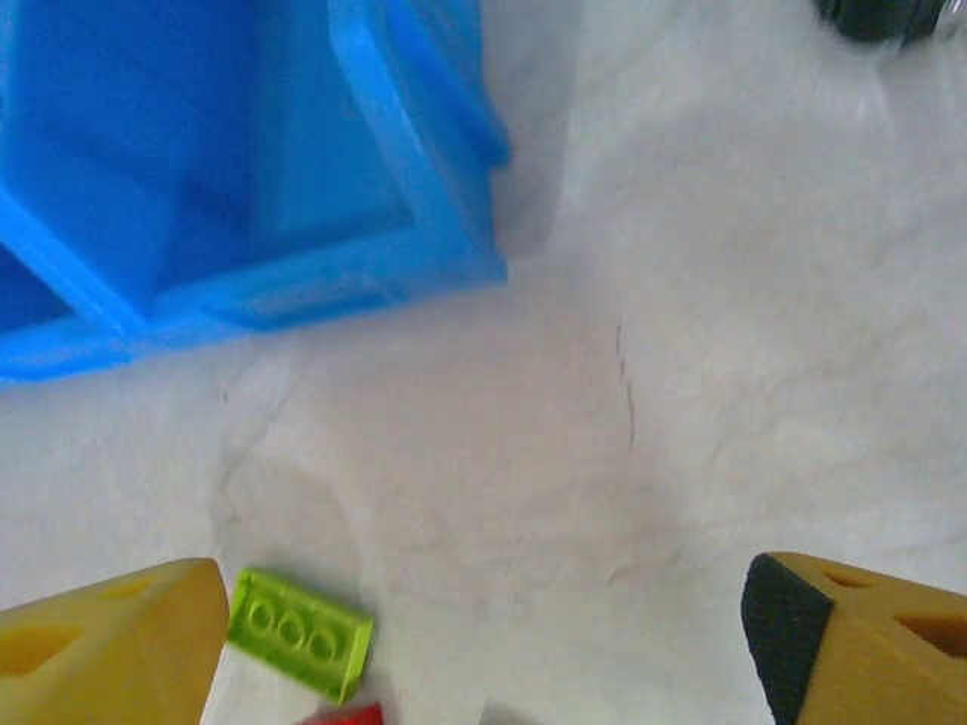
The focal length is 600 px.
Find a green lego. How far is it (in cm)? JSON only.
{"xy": [299, 635], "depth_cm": 23.7}
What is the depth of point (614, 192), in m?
0.225
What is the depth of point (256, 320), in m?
0.239
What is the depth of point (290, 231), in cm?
28.3
